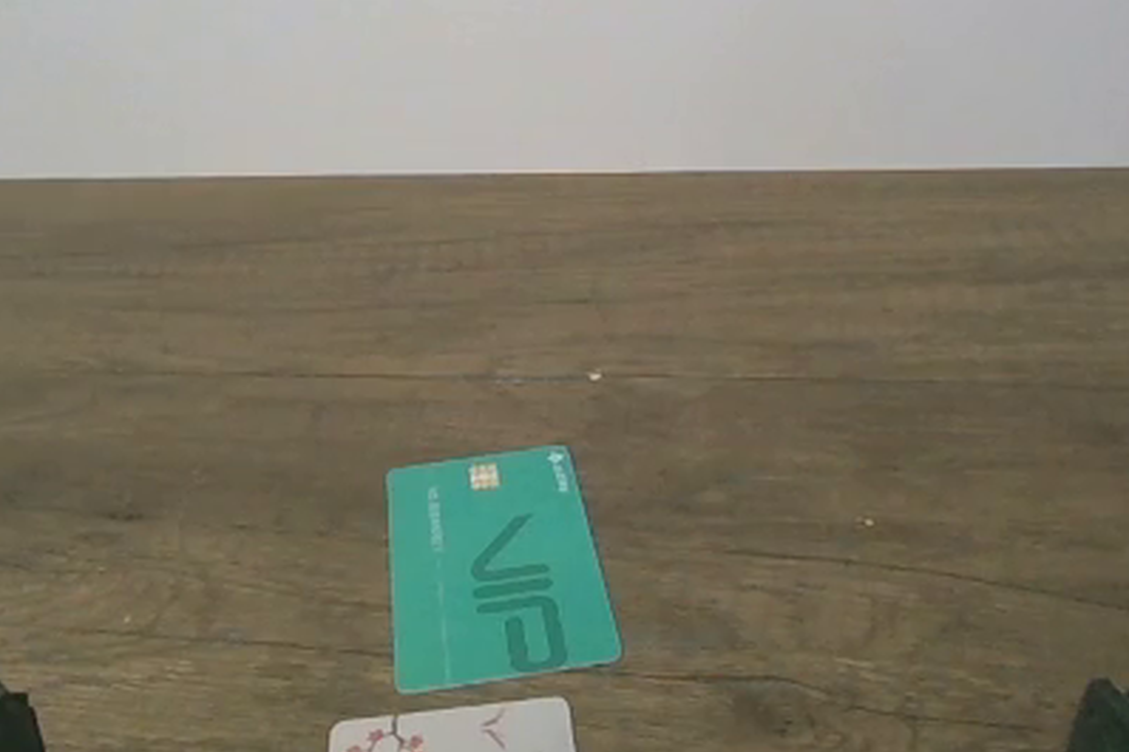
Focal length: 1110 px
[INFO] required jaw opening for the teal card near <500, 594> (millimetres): 54
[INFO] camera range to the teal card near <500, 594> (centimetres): 28.4
